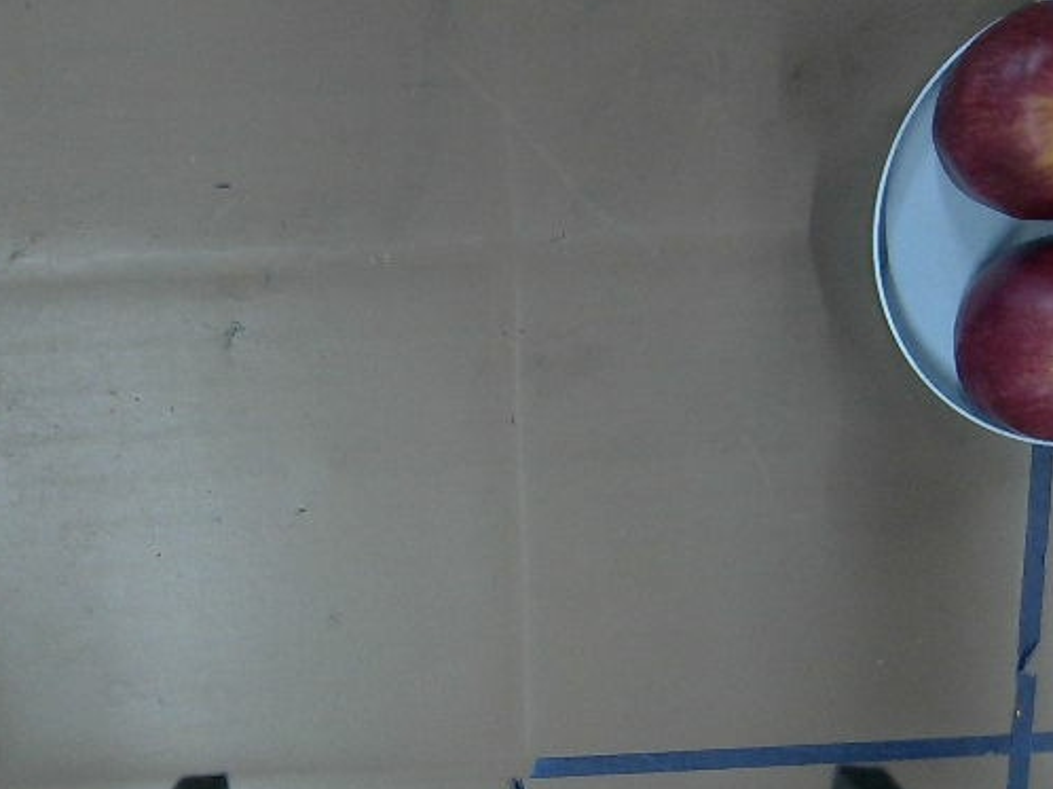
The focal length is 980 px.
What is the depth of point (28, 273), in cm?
40.9
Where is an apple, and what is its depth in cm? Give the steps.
Location: (1028, 121)
Endpoints: (1028, 7), (1028, 218)
Apparent size = 218 - 7 = 211 px
Real size ~ 7.4 cm
Distance = focal length * real size / apparent size = 980 * 7.4 / 211 = 34.4 cm
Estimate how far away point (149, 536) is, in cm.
43.1
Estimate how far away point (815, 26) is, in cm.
39.4
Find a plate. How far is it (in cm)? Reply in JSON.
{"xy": [935, 237], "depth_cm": 40.4}
